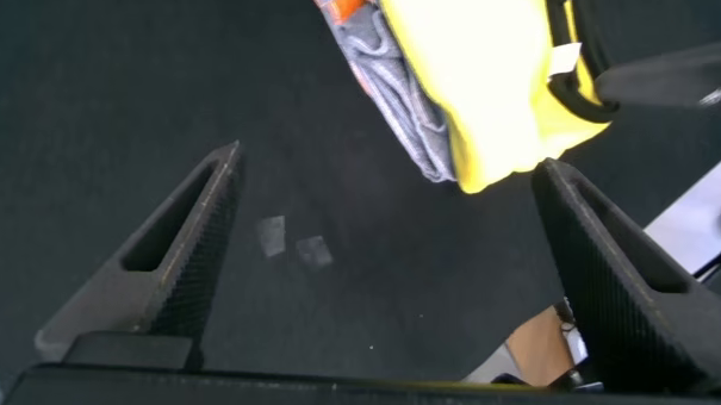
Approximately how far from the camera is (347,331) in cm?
31.3

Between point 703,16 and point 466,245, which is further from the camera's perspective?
point 703,16

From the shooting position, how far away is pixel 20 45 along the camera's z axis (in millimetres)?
235

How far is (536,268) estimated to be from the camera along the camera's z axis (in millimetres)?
384

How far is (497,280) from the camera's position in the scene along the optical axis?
366mm

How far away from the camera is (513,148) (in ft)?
0.87

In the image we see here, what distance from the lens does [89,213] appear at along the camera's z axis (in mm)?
247

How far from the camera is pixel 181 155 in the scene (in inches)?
10.47

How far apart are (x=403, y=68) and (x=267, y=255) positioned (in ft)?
0.58

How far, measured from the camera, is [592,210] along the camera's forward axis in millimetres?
96

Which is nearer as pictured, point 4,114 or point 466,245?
point 4,114

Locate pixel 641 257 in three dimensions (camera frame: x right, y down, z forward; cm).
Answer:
(6.0, 1.2, 8.4)

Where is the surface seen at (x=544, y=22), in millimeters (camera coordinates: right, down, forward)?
(122, -120, 258)

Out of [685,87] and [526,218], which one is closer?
[685,87]

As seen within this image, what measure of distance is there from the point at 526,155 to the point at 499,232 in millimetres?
114

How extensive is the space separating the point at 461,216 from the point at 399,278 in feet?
0.27

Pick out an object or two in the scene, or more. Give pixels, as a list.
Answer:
- small white tag [564, 60]

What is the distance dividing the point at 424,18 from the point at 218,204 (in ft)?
0.66
